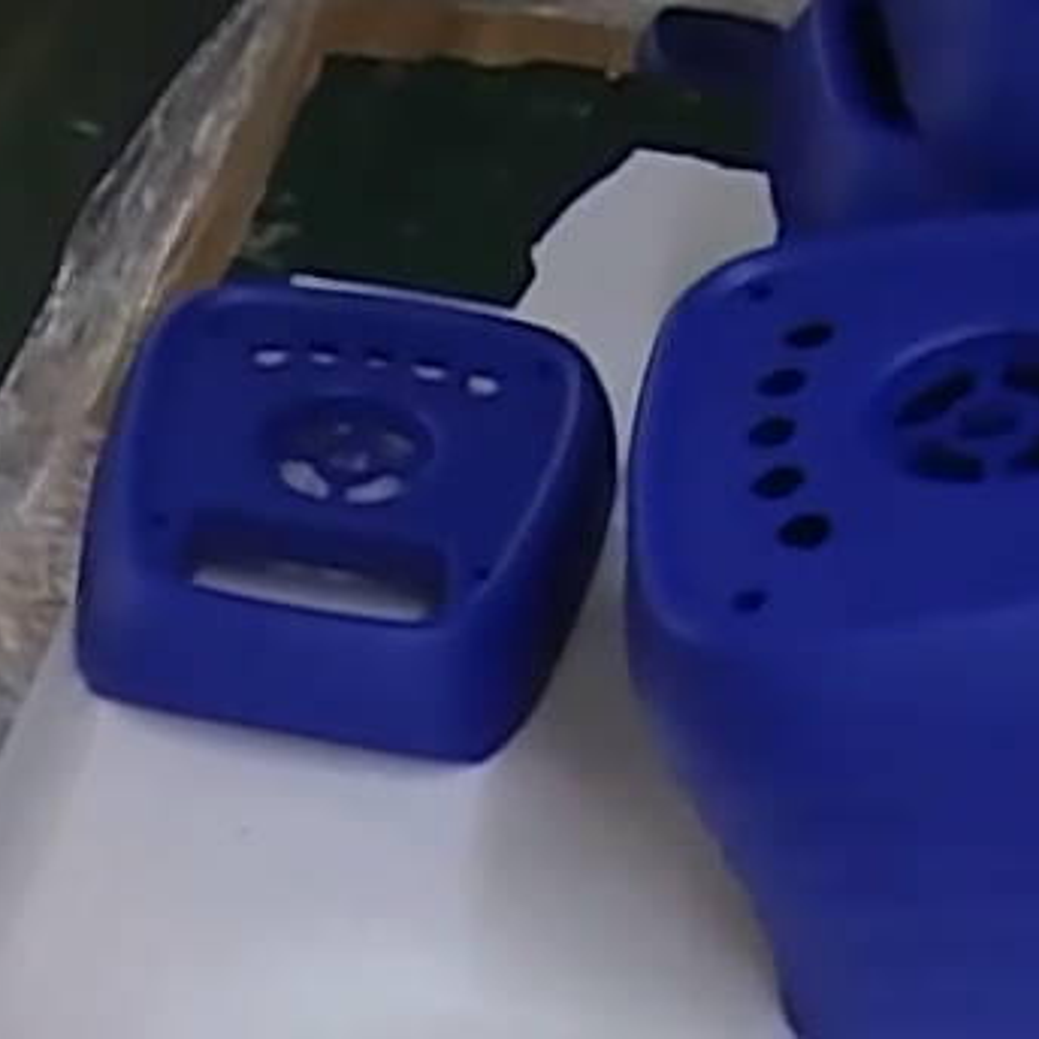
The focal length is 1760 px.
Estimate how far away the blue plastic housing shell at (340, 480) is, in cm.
55.6
